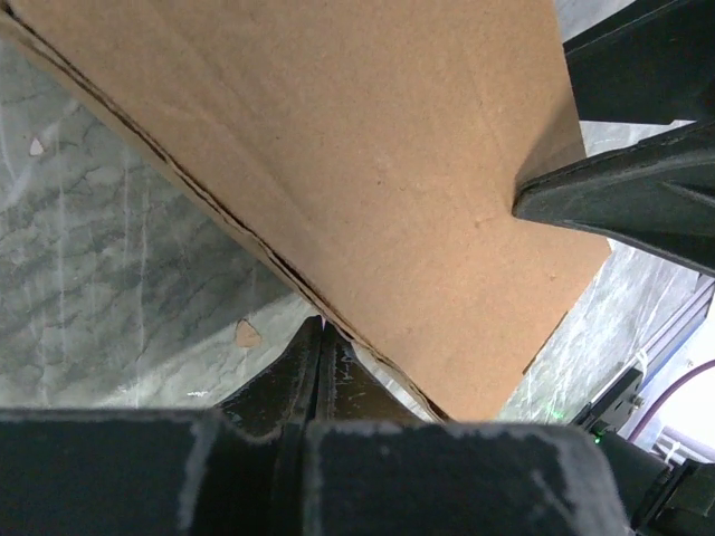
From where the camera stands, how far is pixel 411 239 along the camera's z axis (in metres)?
0.119

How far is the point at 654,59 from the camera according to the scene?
14.5 cm

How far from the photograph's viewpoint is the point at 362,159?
0.102 meters

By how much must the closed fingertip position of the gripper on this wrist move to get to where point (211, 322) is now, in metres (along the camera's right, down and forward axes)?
(-0.035, -0.002, -0.002)

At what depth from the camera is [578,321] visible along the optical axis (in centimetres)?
33.8

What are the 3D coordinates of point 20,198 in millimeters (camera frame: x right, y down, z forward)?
(-74, -15, 104)

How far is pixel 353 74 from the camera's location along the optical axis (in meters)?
0.093

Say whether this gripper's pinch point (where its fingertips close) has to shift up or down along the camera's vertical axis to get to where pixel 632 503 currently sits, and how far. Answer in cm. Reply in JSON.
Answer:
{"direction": "down", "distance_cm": 16.5}

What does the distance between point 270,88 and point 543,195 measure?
8.2 centimetres

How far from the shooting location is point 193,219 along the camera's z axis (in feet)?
0.431

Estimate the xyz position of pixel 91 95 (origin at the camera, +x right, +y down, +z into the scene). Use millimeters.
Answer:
(-40, -26, 70)

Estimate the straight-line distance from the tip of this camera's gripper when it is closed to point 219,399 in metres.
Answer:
0.046

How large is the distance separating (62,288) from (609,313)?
1.222ft

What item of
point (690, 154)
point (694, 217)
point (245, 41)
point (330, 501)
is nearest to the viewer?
point (330, 501)

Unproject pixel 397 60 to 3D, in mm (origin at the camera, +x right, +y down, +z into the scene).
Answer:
(8, -42, 98)

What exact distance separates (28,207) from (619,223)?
0.500 feet

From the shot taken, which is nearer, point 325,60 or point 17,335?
point 325,60

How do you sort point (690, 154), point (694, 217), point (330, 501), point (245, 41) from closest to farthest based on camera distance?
point (330, 501)
point (245, 41)
point (690, 154)
point (694, 217)

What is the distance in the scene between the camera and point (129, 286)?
12.6cm

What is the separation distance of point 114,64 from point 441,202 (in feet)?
0.255

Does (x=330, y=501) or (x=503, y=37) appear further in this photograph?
(x=503, y=37)

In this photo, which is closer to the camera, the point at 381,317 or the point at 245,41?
the point at 245,41

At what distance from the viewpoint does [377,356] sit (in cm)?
12.8

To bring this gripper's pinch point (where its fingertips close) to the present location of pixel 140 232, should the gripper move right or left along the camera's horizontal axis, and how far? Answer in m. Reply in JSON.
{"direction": "left", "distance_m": 0.047}

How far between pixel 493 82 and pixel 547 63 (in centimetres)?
2.1

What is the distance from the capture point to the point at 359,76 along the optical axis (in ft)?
0.309

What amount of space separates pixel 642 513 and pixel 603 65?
1.198 ft
